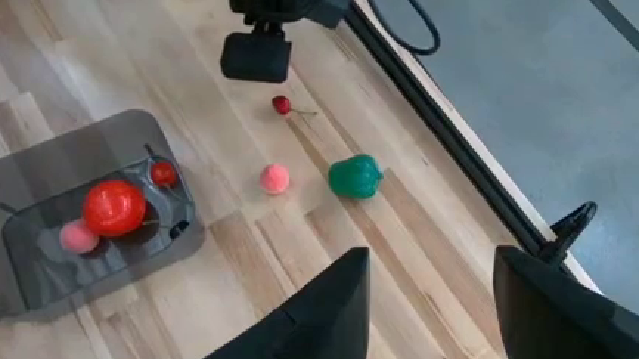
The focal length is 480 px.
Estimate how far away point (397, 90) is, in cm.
60.0
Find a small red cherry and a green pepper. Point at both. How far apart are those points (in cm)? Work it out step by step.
Small red cherry: at (163, 169), depth ≈ 50.2 cm
Green pepper: at (356, 175), depth ≈ 50.9 cm
Gap in the image plane ≈ 20.4 cm
Depth gap = 50.9 - 50.2 = 0.7 cm
Distance = √(gap in the image plane² + depth gap²) = √(20.4² + 0.7²) = 20.4 cm
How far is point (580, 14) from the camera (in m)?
1.870
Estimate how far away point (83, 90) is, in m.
0.549
